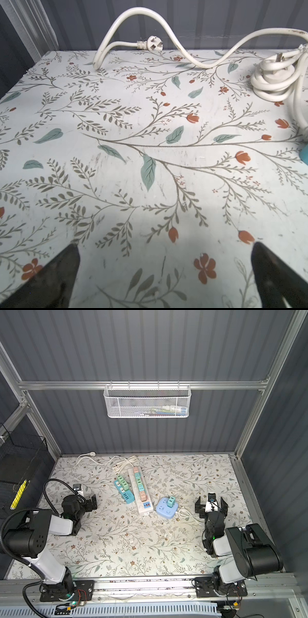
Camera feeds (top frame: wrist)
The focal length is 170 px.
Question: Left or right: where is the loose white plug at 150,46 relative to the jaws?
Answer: Looks like left.

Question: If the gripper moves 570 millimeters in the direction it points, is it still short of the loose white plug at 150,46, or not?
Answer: no

